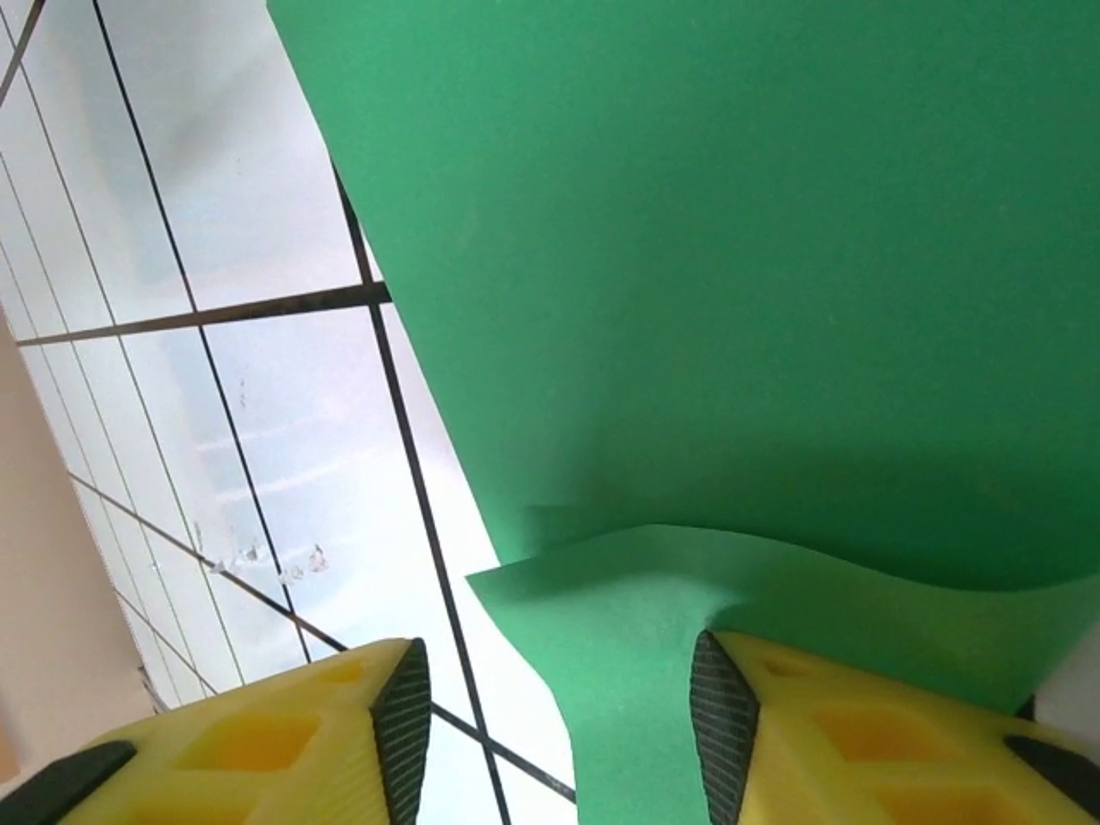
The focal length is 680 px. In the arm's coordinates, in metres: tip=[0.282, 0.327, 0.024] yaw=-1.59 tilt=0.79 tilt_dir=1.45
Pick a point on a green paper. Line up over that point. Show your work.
Green paper: at (609, 611)
Where the gripper would land: (619, 629)
Error right in the picture ≈ -0.002 m
Error up in the picture ≈ 0.002 m
Picture right, in the arm's axes = (cos(yaw), sin(yaw)) = (cos(-1.59), sin(-1.59)) = (-0.019, -1.000)
Picture up, in the arm's axes = (-sin(yaw), cos(yaw)) = (1.000, -0.019)
Move = error right × picture right + error up × picture up = -0.002 × (-0.019, -1.000) + 0.002 × (1.000, -0.019) = (0.002, 0.002) m
Goal = tip + move = (0.282, 0.327) + (0.002, 0.002) = (0.284, 0.329) m
Distance to move = √(0.002² + 0.002²) = 0.003 m
Lined up before moving (within 0.02 m)? 0.003 < 0.02, so yes
